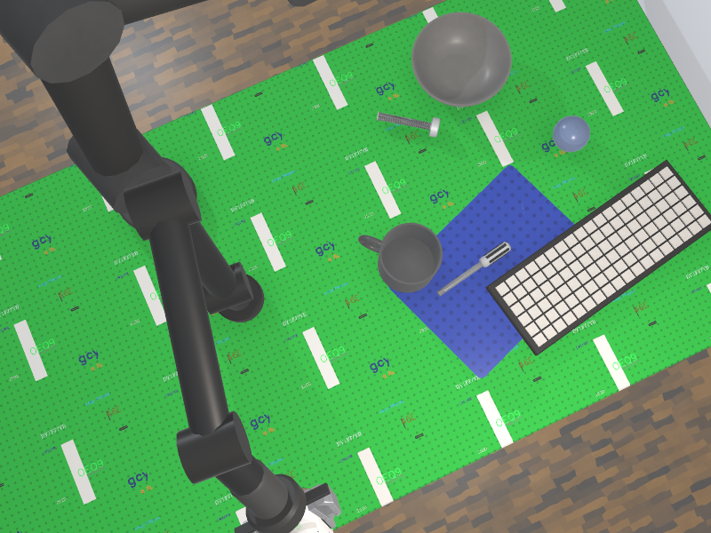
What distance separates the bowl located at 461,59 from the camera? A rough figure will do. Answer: 118 cm
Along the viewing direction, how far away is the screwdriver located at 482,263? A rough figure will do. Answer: 112 cm
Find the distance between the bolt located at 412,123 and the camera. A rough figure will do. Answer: 115 cm
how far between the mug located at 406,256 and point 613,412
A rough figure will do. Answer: 85 cm
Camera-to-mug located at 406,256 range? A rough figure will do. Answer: 113 cm
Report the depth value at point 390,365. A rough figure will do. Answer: 111 cm
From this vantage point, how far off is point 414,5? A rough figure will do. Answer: 186 cm
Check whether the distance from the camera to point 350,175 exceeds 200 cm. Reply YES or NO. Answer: NO
